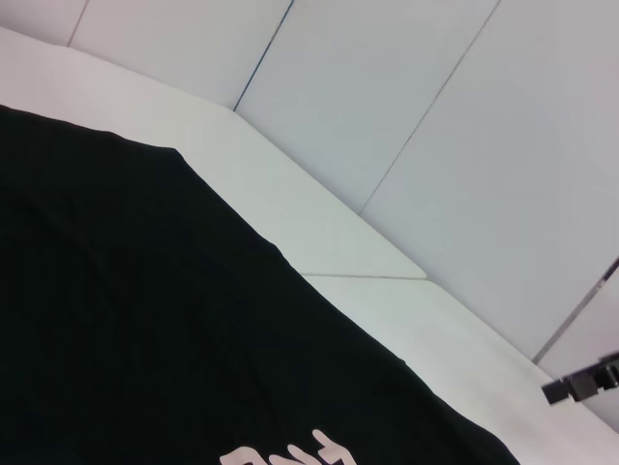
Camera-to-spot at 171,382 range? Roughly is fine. Maybe 38 cm.
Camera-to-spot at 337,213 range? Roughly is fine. Maybe 99 cm.
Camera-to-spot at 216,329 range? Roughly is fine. Maybe 46 cm.
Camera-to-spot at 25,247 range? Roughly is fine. Maybe 41 cm.
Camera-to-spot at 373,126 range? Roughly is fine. Maybe 106 cm.
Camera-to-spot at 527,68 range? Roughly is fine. Maybe 91 cm.
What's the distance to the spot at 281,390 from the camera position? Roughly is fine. I'd estimate 44 cm.
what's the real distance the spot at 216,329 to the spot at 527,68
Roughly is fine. They're about 69 cm apart.
